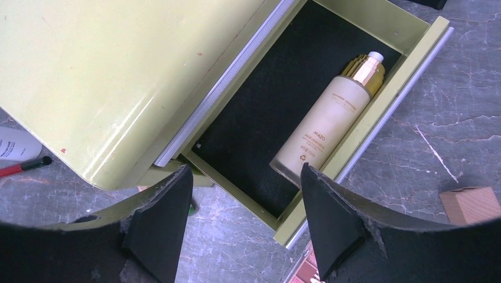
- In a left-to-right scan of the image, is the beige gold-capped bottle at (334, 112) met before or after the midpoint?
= after
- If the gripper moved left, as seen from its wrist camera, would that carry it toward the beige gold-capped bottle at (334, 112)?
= no
